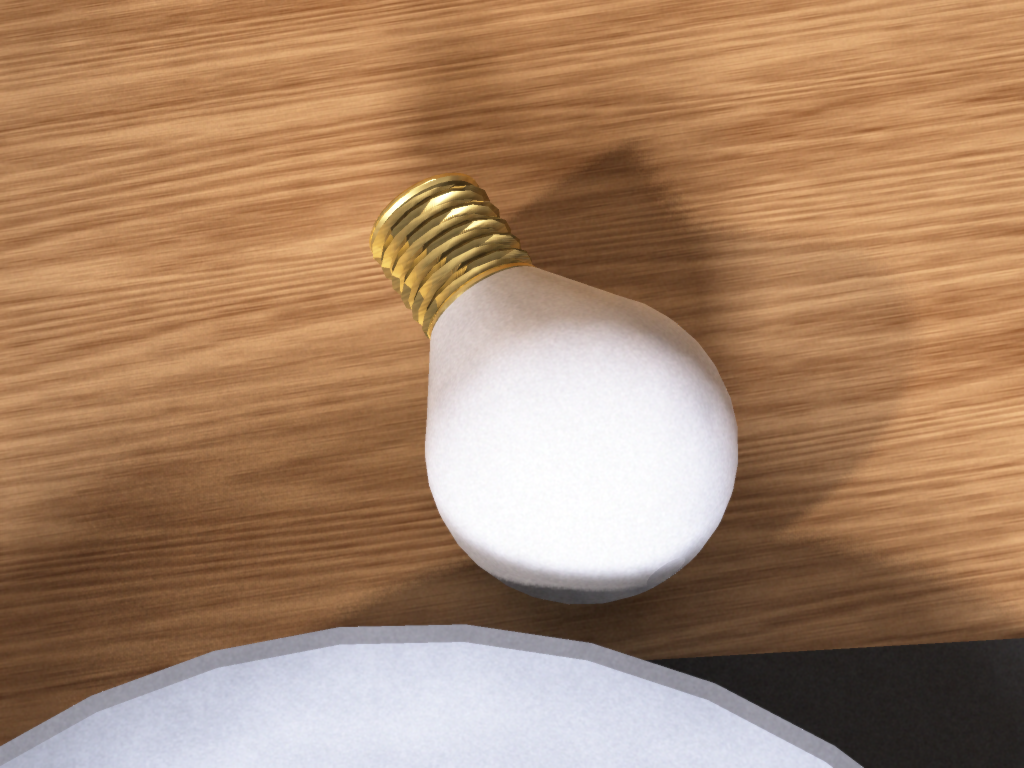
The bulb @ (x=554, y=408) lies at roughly 285 mm from the camera.
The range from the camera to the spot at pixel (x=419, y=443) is 346 mm.
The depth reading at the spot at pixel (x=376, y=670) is 281 mm.
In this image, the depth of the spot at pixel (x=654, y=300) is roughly 358 mm.
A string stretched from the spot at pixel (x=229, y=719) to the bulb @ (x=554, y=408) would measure 75 mm.
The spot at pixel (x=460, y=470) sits 294 mm from the camera.
